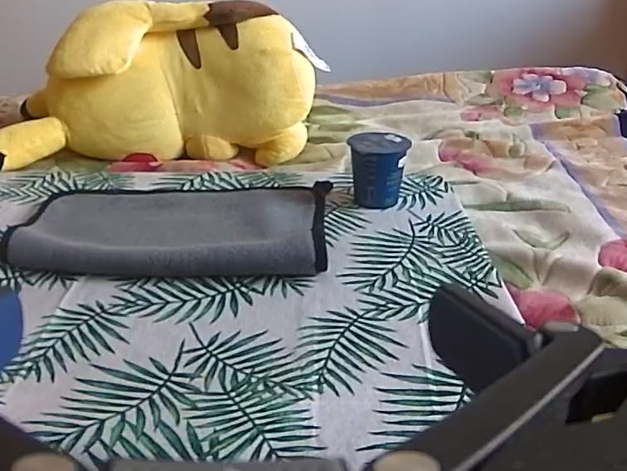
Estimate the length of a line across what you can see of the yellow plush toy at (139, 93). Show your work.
Actual span: about 21.4 cm
Endpoints: (137, 0), (141, 153)
Span in the image = sqrt((141 - 137)^2 + (153 - 0)^2) = 153 px
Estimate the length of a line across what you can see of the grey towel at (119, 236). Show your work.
Actual span: about 29.1 cm
Endpoints: (4, 241), (324, 228)
Span in the image = sqrt((324 - 4)^2 + (241 - 228)^2) = 320 px
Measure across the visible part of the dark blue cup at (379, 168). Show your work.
Actual span: about 7.9 cm
Endpoints: (379, 132), (379, 208)
Span in the image = 208 - 132 = 76 px
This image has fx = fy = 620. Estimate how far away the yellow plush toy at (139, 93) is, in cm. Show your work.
Distance from the camera = focal length * actual span / span in the image = 620 * 21.4 / 153 = 86.7 cm
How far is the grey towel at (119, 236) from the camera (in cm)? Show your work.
Distance from the camera = focal length * actual span / span in the image = 620 * 29.1 / 320 = 56.4 cm
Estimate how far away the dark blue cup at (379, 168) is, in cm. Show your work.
Distance from the camera = focal length * actual span / span in the image = 620 * 7.9 / 76 = 64.4 cm
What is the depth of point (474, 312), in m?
0.10
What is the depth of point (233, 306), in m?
0.47
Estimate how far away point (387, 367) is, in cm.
38.5
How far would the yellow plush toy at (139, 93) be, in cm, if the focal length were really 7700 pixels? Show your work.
Distance from the camera = focal length * actual span / span in the image = 7700 * 21.4 / 153 = 1077.0 cm
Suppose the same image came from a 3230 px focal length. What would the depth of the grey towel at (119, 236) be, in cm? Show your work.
Distance from the camera = focal length * actual span / span in the image = 3230 * 29.1 / 320 = 293.7 cm
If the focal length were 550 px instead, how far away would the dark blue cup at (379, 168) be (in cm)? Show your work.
Distance from the camera = focal length * actual span / span in the image = 550 * 7.9 / 76 = 57.2 cm
